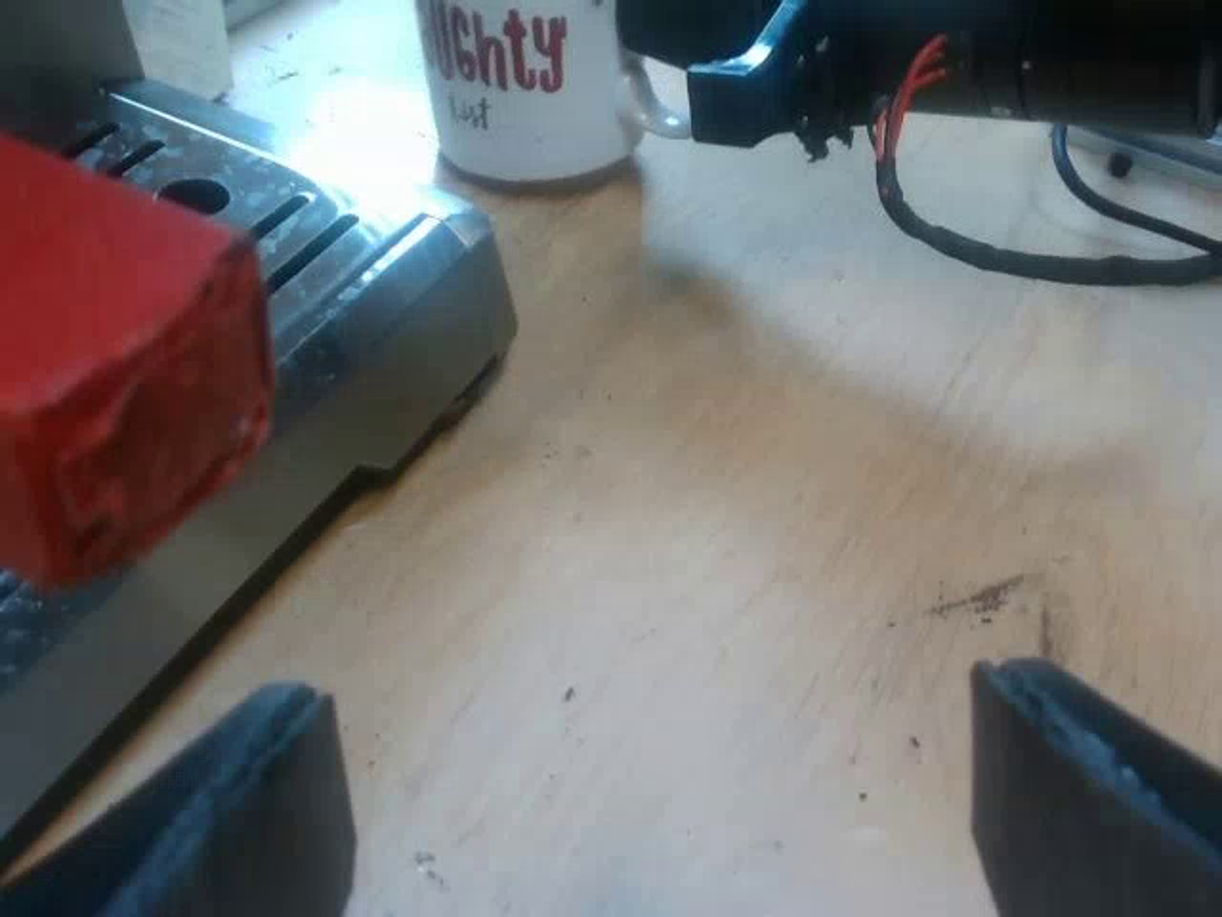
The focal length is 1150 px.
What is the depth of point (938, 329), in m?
0.39
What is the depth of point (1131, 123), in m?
0.29
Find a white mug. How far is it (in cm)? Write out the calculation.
Position in the image: (526, 88)
Endpoints: (430, 90), (653, 90)
Span in pixels = 653 - 430 = 223 px
Real span ~ 7.8 cm
Distance = focal length * real span / span in pixels = 1150 * 7.8 / 223 = 40.2 cm
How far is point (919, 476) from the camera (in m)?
0.34
